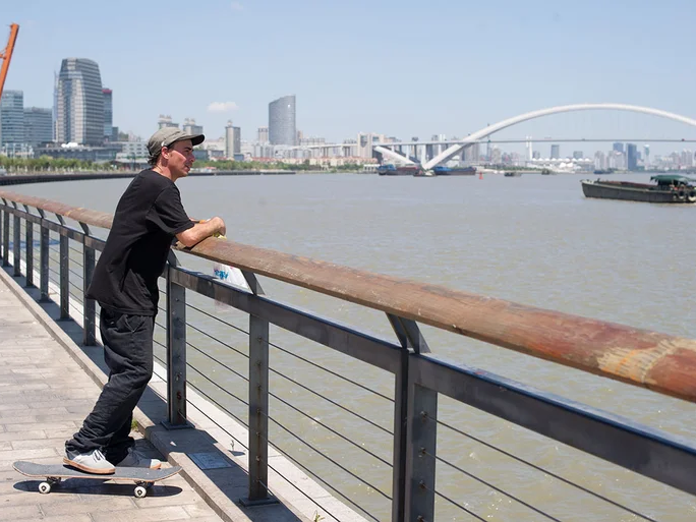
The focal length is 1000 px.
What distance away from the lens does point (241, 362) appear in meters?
11.6

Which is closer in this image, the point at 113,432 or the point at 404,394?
the point at 404,394

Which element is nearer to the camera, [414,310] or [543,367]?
[414,310]

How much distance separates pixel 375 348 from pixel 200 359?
28.4ft

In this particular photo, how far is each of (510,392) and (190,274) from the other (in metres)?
2.71

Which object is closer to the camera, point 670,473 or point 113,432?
point 670,473

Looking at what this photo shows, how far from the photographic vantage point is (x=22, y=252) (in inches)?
843

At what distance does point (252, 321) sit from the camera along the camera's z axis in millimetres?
4183

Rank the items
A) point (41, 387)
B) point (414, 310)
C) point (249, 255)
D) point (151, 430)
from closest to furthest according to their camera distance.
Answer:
point (414, 310) < point (249, 255) < point (151, 430) < point (41, 387)

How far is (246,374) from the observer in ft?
35.3

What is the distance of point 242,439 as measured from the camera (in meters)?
5.22

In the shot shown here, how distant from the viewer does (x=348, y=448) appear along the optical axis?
822 centimetres

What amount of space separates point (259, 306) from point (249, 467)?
2.25 ft

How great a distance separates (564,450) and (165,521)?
551cm

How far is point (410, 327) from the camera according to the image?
292cm

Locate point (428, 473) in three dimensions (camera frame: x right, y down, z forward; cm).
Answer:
(24, 64, 298)

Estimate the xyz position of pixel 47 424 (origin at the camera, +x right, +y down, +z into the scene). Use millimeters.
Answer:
(-1664, 907, 5494)

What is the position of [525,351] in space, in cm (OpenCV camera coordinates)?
(40, 21, 226)

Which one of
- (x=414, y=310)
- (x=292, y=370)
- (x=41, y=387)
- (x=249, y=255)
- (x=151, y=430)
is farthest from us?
(x=292, y=370)

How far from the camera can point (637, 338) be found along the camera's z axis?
6.64 feet

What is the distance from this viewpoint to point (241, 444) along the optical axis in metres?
4.64

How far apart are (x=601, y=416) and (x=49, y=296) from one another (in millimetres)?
8743

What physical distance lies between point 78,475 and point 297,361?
7.34 meters
